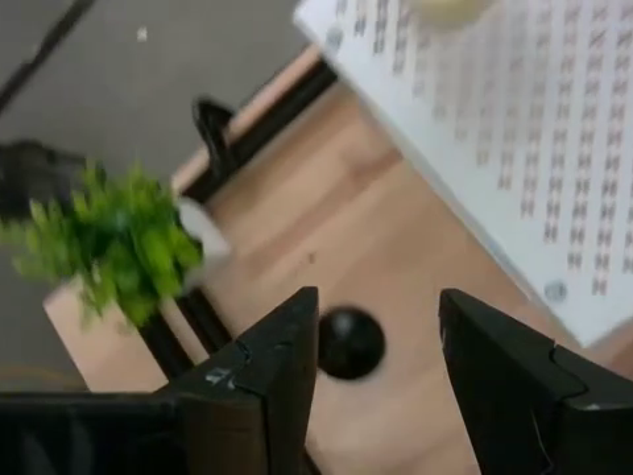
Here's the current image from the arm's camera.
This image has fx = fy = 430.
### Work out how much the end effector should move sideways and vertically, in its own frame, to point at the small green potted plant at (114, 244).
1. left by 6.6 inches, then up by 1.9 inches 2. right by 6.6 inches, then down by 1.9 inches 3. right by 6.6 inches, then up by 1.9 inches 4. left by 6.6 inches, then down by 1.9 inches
4

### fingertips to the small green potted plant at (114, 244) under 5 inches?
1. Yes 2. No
2

